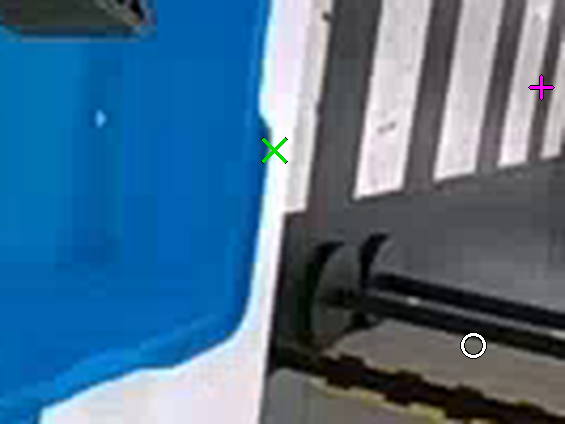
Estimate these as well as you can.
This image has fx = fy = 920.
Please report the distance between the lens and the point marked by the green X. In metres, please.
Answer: 0.69
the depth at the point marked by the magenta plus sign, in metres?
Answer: 4.75
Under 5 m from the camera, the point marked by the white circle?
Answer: Yes
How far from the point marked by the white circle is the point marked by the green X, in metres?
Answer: 2.41
